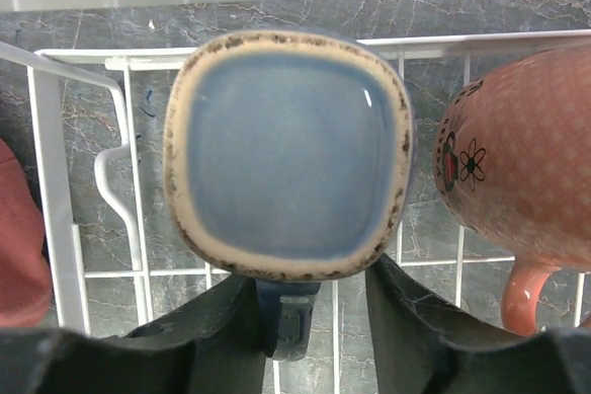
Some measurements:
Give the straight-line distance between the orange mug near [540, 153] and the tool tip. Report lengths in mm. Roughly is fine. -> 84
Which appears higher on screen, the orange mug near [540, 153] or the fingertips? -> the orange mug near [540, 153]
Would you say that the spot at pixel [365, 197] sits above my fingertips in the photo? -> yes
